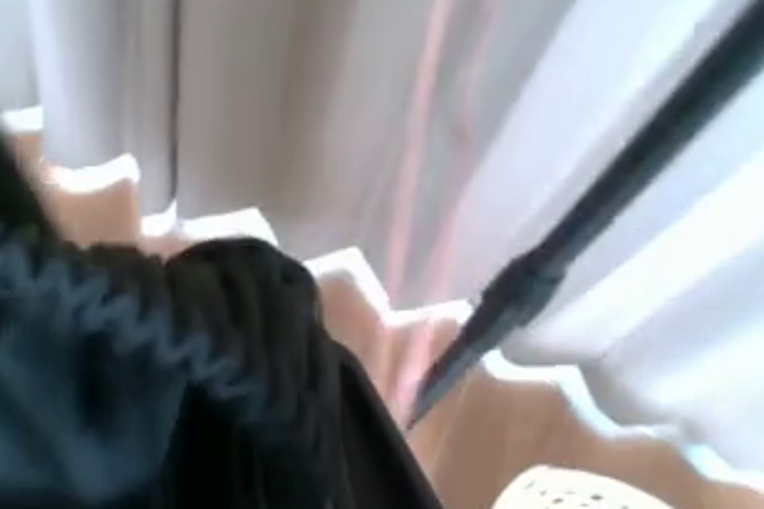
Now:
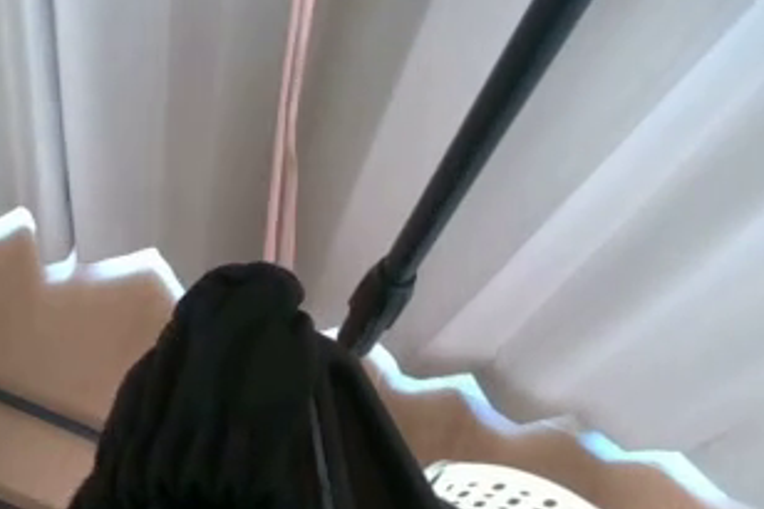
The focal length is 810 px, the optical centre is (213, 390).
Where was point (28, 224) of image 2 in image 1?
[132, 174]
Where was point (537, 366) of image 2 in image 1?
[646, 371]
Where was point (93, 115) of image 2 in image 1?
[210, 69]
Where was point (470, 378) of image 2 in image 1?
[574, 376]
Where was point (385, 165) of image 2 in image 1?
[516, 145]
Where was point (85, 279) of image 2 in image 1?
[183, 237]
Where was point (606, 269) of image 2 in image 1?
[746, 277]
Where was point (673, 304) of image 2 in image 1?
out of view
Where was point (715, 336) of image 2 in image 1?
out of view
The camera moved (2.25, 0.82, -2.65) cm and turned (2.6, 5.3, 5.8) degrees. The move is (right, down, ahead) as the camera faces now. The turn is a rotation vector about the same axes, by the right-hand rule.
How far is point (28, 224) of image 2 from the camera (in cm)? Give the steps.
Same point in image 1: (132, 174)
Lens distortion: small
With the camera's turn undone = (132, 174) rotated by (-2.6, -5.3, -5.8) degrees = (37, 223)
Disparity in x = 37 - 28 = 9 px, too small to triangulate
Depth ~ 146.8 cm
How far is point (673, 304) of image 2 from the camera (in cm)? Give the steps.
Same point in image 1: out of view, so can't triangulate
Depth ~ 104.0 cm
